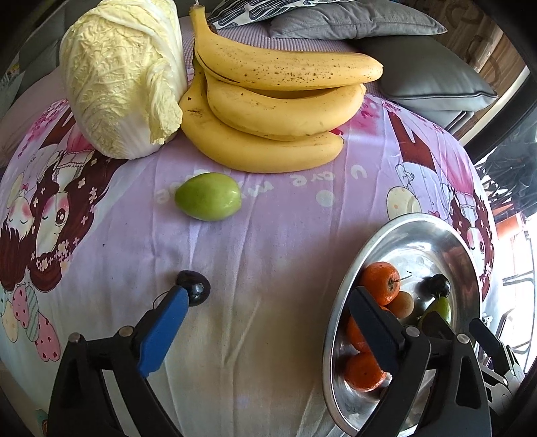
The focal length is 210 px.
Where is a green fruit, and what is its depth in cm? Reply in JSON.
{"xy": [208, 197], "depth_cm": 14.7}
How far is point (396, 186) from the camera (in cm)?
20.3
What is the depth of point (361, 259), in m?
0.14
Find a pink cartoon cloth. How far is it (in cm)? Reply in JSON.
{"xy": [269, 336], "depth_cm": 14.5}
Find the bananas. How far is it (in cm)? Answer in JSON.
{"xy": [275, 111], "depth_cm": 14.3}
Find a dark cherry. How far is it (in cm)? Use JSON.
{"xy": [196, 289], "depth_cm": 13.8}
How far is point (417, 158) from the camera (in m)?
0.23
